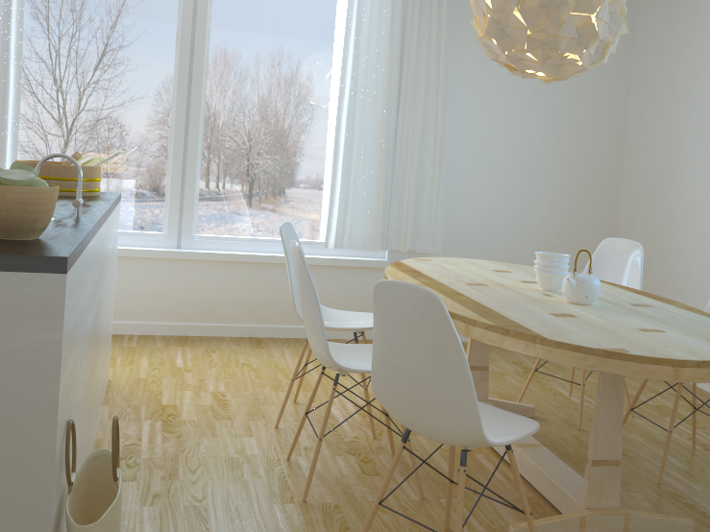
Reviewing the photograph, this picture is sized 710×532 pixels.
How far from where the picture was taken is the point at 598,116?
592 cm

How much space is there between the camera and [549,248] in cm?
598

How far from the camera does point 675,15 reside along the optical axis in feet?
17.7

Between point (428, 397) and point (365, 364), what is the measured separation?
0.91m

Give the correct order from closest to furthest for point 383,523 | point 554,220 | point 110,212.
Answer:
point 383,523 → point 110,212 → point 554,220

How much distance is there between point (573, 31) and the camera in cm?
310

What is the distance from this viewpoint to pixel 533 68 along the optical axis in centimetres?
327

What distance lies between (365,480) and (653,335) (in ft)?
4.06

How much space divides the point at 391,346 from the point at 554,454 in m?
1.64

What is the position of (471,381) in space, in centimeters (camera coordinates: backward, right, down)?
(-228, 31, 31)

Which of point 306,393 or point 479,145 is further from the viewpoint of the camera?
point 479,145

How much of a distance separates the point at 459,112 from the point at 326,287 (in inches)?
58.5

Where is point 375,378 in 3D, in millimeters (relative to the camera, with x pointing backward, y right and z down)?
(-2572, 61, 334)

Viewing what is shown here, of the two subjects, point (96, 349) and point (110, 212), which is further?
point (110, 212)

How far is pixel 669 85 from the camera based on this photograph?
5468 mm

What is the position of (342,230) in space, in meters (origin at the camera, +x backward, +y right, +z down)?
(-5.56, -0.08, -0.23)

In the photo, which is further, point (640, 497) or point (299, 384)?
point (299, 384)

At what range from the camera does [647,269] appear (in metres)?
5.69

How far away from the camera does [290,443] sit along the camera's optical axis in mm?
3682

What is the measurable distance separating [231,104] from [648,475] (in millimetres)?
3365

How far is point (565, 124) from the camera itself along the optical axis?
5.88m

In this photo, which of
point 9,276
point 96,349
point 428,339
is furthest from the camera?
point 96,349

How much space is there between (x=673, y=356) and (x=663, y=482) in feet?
4.17
